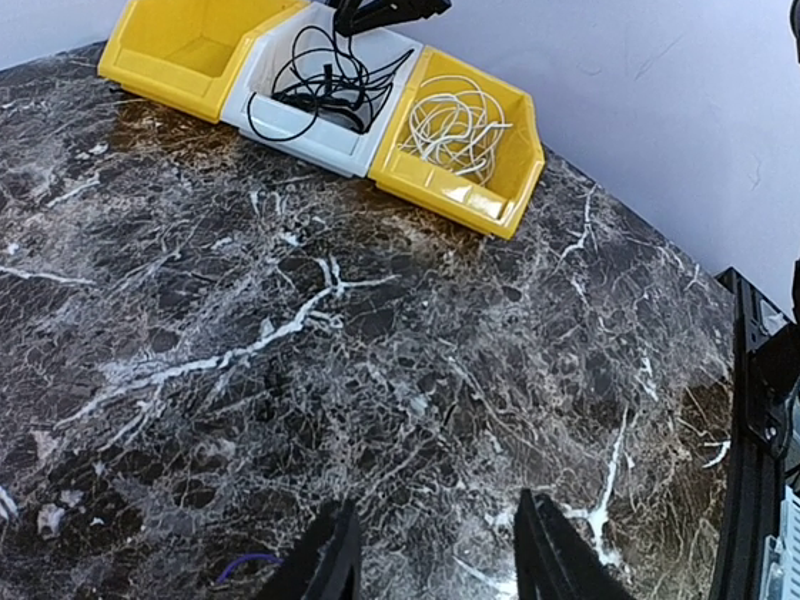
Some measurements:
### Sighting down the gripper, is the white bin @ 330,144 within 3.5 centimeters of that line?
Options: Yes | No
No

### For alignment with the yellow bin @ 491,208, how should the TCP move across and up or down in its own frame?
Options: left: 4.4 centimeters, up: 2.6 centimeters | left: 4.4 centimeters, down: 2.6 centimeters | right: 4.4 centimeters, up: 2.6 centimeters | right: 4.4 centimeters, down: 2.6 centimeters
right: 4.4 centimeters, down: 2.6 centimeters

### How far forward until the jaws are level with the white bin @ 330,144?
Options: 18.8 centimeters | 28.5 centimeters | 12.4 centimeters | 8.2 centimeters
28.5 centimeters

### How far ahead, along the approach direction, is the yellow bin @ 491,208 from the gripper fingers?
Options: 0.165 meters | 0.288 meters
0.288 meters

